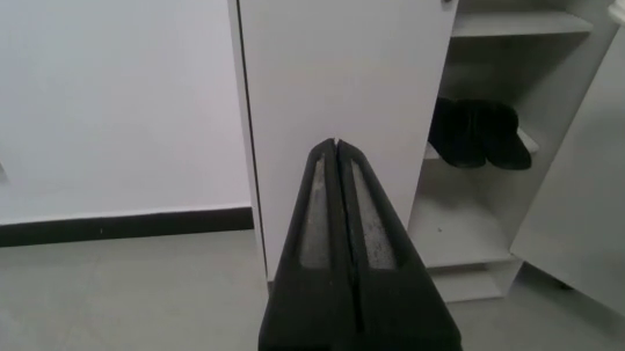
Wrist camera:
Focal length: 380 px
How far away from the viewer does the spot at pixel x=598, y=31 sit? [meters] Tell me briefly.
The distance between the lens and the spot at pixel x=598, y=31 is 0.517 meters.
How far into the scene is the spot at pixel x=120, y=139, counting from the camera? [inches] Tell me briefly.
The spot at pixel x=120, y=139 sits 30.4 inches from the camera.
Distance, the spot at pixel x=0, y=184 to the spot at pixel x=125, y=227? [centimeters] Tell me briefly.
The distance from the spot at pixel x=0, y=184 to the spot at pixel x=125, y=227 is 27.2 centimeters.
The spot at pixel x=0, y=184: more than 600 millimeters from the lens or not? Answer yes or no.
yes
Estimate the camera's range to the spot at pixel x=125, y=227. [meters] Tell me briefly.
The spot at pixel x=125, y=227 sits 0.910 meters from the camera.
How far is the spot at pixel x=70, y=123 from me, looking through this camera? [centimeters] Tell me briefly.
The spot at pixel x=70, y=123 sits 73.6 centimeters from the camera.
